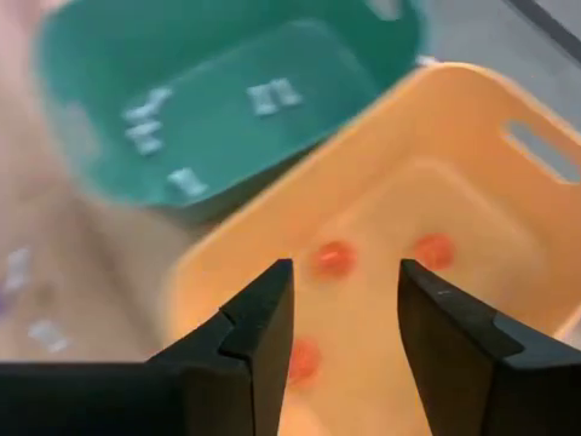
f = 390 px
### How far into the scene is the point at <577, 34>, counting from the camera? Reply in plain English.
The range from the camera to the point at <577, 34> is 118.9 centimeters.

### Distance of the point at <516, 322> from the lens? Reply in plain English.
The camera sees the point at <516, 322> at a depth of 6.9 centimeters.

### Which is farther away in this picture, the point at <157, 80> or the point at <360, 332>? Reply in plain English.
Comparing the point at <360, 332> and the point at <157, 80>, the more distant object is the point at <157, 80>.

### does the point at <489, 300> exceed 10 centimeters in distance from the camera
yes

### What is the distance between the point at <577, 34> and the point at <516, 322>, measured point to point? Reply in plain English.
Measured in 3D, the distance from the point at <577, 34> to the point at <516, 322> is 154.6 centimeters.

